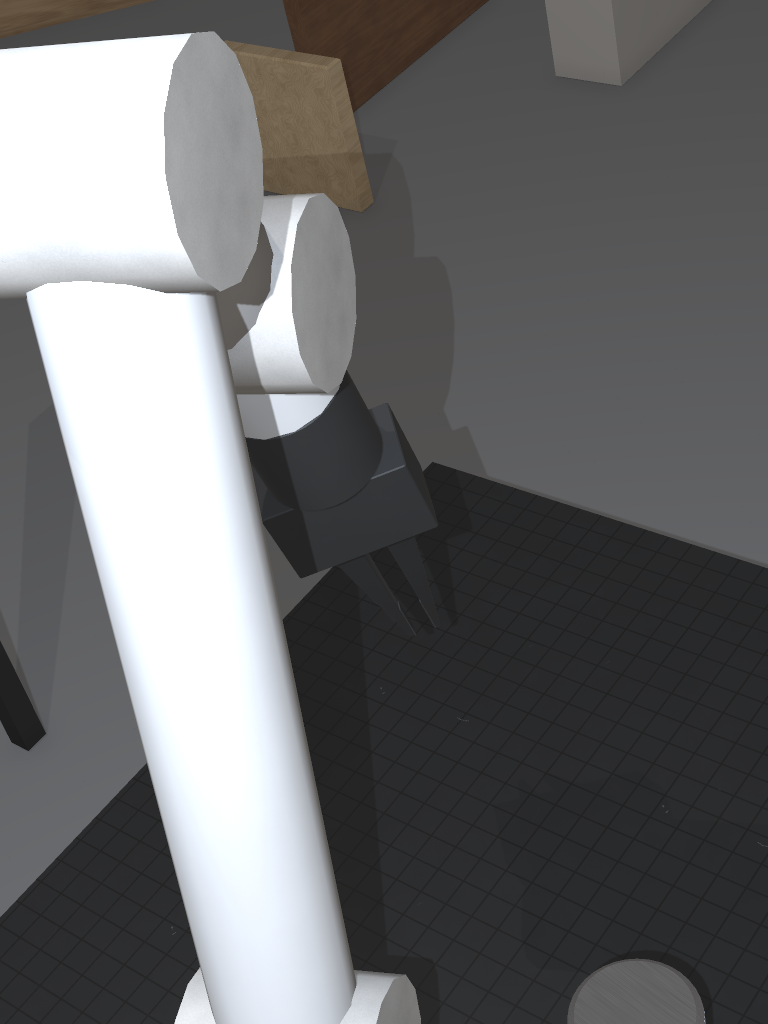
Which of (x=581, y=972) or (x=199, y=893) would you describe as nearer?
(x=199, y=893)

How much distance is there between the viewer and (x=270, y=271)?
78.8 centimetres

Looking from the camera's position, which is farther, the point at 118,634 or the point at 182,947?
the point at 182,947

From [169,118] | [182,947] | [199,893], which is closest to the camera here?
[169,118]

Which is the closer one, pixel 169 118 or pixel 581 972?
pixel 169 118

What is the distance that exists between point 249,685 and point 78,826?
4.882ft

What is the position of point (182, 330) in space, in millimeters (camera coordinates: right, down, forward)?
(-78, -70, 663)

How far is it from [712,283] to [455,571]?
1.51 metres

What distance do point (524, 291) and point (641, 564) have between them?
5.108 ft

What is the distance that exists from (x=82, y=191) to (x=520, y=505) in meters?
0.85

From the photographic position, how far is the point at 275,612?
2.460 ft

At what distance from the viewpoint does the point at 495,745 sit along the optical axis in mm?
1232

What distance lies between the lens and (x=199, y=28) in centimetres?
388.2

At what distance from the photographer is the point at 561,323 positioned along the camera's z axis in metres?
2.75

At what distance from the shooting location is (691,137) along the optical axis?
3.10m

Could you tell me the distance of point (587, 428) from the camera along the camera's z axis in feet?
8.34

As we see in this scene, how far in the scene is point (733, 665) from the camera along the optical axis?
48.96 inches

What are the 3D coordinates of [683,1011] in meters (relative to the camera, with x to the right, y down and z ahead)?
(0.161, 0.268, 0.920)

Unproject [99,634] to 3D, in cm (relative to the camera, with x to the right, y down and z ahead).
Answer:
(-40.2, 17.3, 241.7)

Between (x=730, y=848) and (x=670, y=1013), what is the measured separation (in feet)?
0.73

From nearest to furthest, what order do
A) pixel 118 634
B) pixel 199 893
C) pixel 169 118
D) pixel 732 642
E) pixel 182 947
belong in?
pixel 169 118, pixel 118 634, pixel 199 893, pixel 182 947, pixel 732 642

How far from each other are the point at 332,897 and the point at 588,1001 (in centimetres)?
19.5

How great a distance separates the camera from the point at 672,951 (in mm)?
1076
